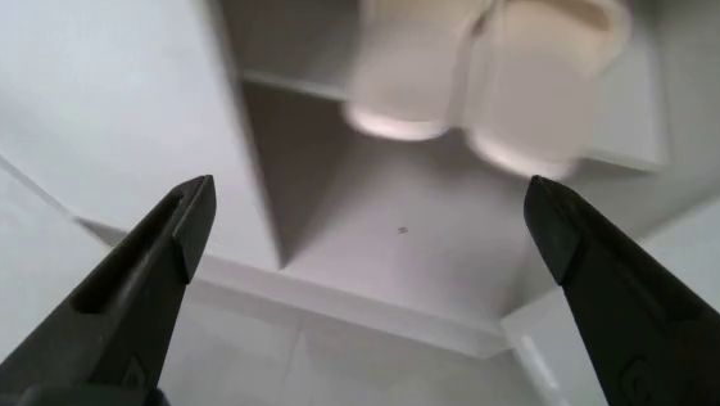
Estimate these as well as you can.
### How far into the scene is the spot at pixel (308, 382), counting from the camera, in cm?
48.1 cm

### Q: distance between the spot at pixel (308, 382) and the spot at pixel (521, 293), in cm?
25.9 cm

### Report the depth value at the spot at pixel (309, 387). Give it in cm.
47.9 cm

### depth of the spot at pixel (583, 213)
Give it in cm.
10.3 cm

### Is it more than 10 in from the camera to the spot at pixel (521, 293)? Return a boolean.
true

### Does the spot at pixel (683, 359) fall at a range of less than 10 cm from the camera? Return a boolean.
true

